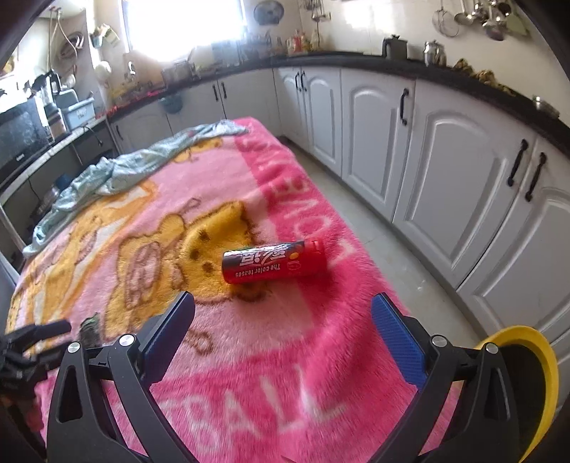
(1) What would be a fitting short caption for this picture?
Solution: Red packaged item on a colourful kitchen cloth
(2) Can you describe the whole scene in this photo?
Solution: A kitchen with white cabinets and a dark countertop surrounds a surface covered by a pink and yellow patterned cloth. A red and black item with white lettering lies near the middle of the cloth, and a bluish cloth is bunched along its far left edge. Black gripper fingers reach in from the bottom, and light comes through a bright window at the back.
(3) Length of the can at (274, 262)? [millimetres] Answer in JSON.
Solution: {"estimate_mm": 90}
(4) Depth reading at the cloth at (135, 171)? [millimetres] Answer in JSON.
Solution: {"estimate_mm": 412}
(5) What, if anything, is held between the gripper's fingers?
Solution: The gripper isn't holding anything that can be seen.
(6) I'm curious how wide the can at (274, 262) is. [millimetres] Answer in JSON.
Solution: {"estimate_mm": 30}
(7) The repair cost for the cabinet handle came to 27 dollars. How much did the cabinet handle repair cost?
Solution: The repair cost 27 dollars.
